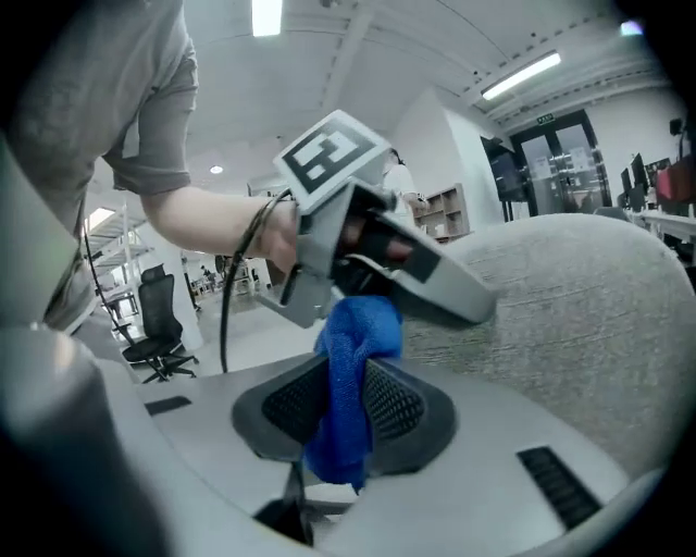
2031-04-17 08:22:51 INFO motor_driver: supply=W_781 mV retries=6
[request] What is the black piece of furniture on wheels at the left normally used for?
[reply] Sitting at a desk
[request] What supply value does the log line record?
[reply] The log line records a supply value of W_781 mV.
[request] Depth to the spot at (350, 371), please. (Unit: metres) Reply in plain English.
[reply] The camera is 0.085 metres from the spot at (350, 371).
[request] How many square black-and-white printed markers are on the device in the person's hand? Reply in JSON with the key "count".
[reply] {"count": 1}
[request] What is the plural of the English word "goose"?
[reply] Geese
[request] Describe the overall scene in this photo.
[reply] A gripper's dark, textured jaws hold a bunched piece of blue fabric, while a person's arm reaches in holding another device that also seems to be at the fabric. Behind them is a bright indoor workspace with ceiling lights, an office chair, shelves and another person in the background.
